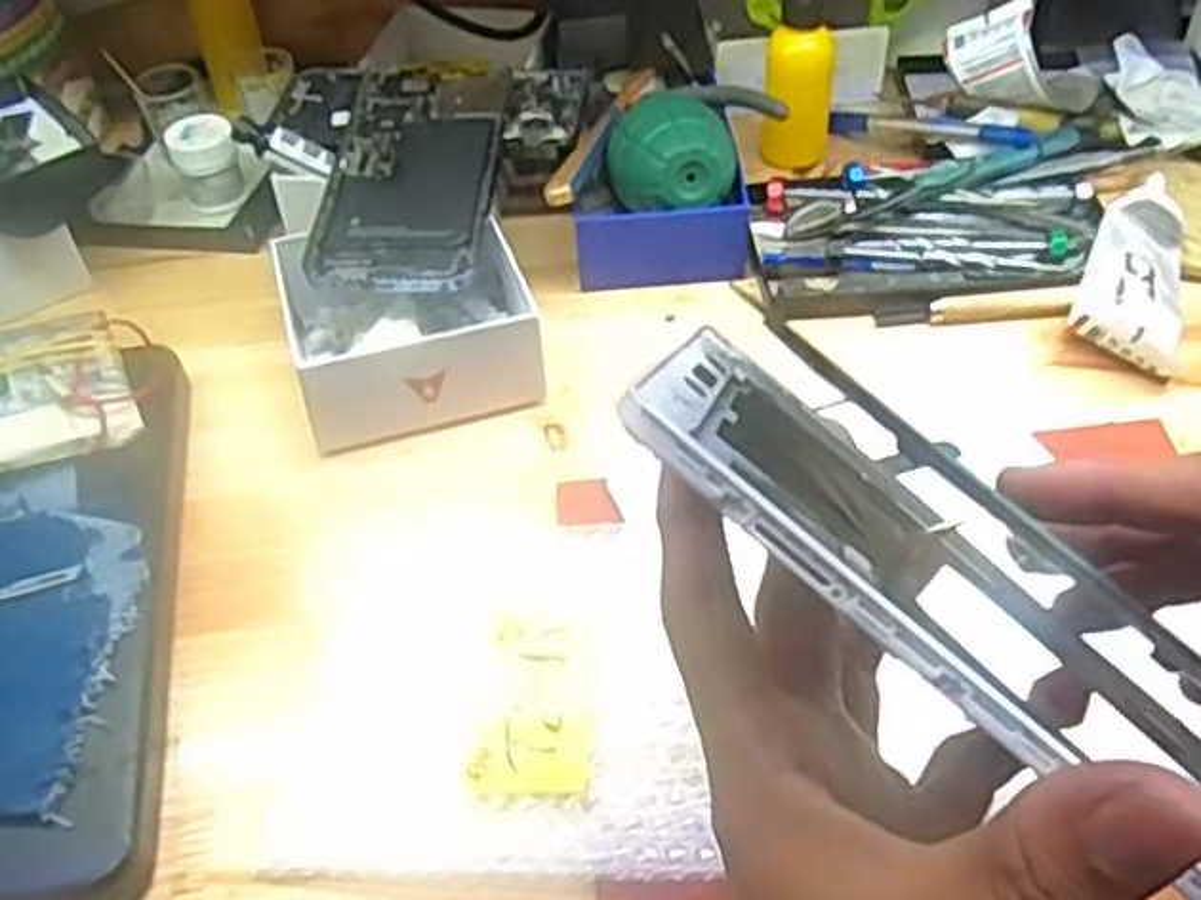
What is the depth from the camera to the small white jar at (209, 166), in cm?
60.7
